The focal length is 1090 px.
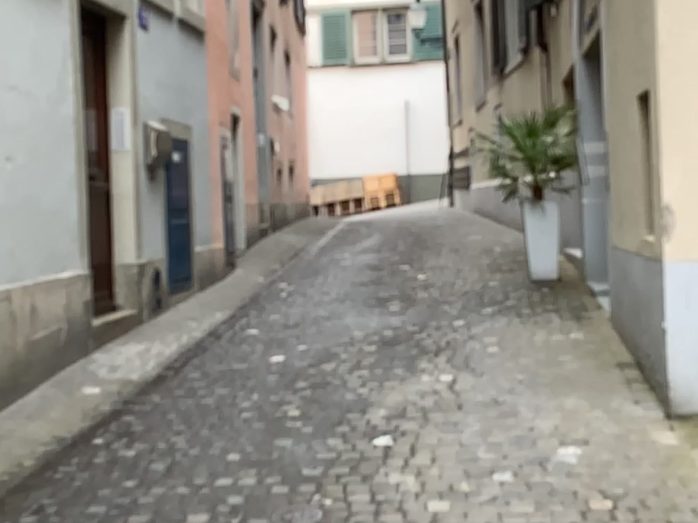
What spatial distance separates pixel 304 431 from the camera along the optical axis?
5.02 metres

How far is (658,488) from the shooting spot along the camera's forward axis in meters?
4.05

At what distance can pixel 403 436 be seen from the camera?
4.85 metres

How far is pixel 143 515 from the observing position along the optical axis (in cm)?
403
